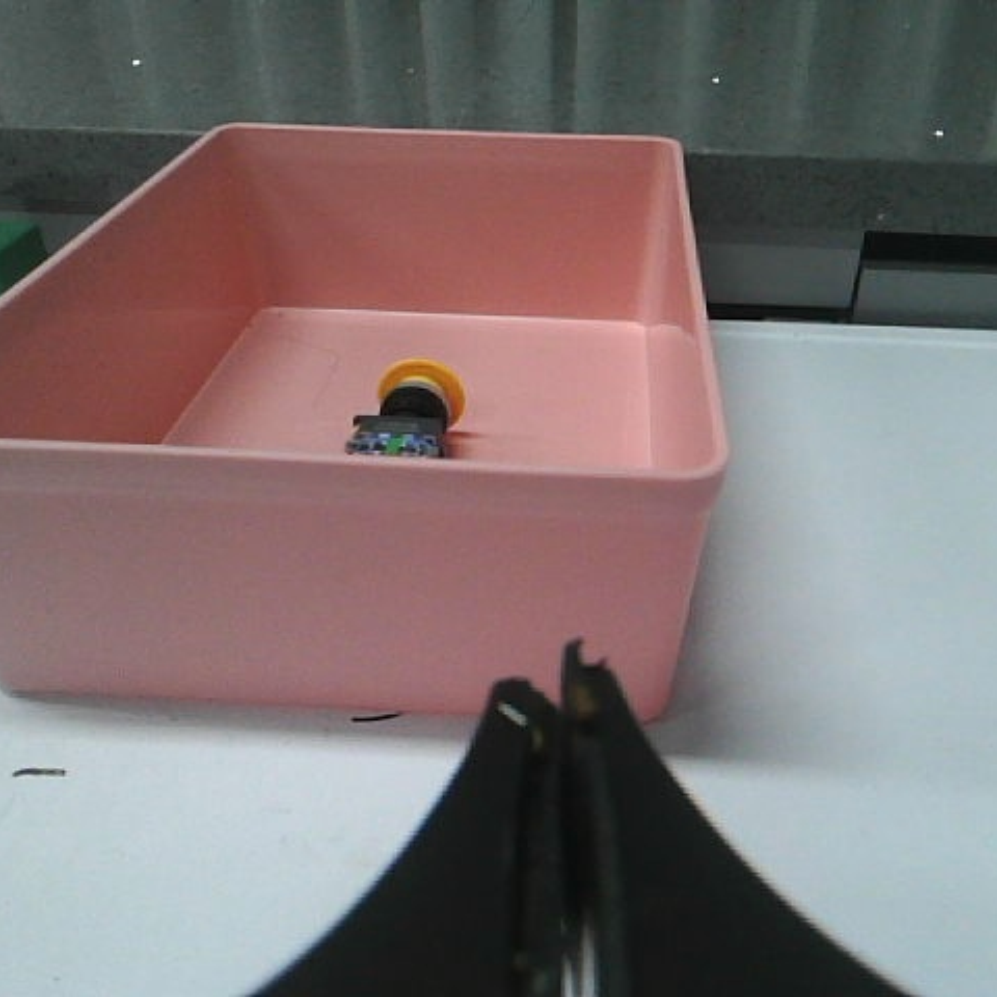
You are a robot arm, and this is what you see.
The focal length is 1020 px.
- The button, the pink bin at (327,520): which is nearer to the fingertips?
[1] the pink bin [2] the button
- [1]
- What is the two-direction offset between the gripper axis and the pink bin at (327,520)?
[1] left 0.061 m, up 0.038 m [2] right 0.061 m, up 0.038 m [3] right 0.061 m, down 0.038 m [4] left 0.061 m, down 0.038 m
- [4]
